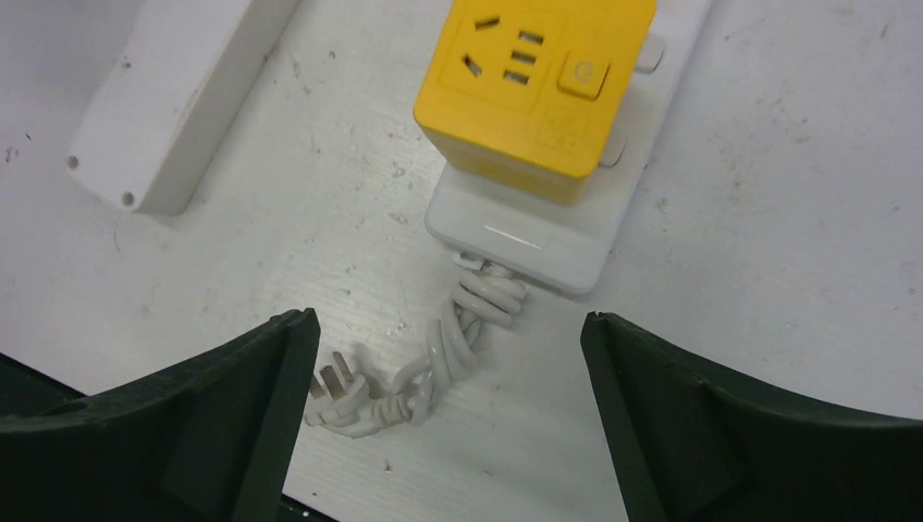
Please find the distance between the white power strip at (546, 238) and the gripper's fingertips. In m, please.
0.069 m
